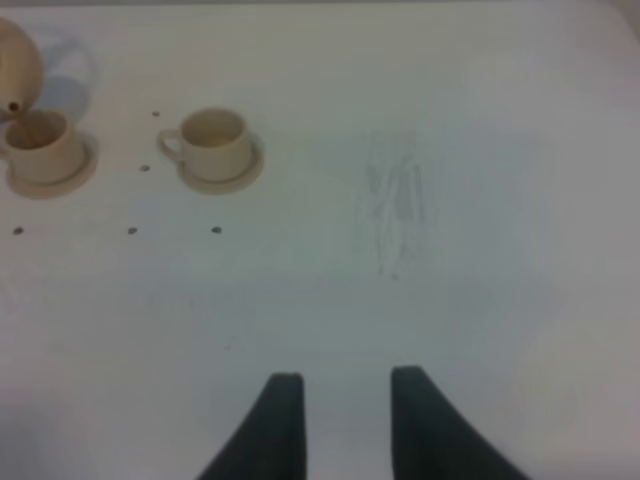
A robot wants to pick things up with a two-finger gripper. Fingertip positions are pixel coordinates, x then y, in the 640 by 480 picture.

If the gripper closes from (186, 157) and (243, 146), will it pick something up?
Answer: No

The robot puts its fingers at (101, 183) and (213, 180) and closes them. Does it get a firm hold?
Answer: No

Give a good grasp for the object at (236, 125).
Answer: [[162, 162], [266, 141]]

